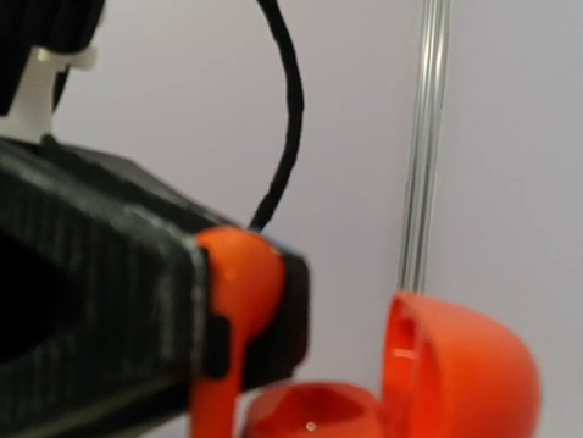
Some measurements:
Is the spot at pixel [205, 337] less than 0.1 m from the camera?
yep
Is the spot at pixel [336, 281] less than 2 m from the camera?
yep
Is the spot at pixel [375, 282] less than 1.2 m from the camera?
yep
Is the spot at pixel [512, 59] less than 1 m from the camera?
yep
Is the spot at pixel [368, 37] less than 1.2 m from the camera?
yep
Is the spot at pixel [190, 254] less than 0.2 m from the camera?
yep
